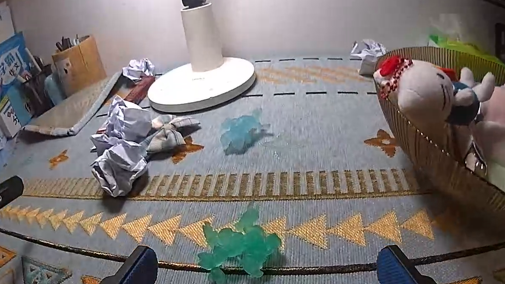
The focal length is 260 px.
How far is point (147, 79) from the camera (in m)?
0.37
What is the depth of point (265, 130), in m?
0.26
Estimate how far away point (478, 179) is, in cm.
9.6
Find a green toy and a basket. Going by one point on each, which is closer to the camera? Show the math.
Green toy: pixel (244, 242), depth ≈ 15.3 cm
Basket: pixel (478, 198), depth ≈ 10.4 cm
Depths: 10.4 < 15.3
Closer to the camera: basket
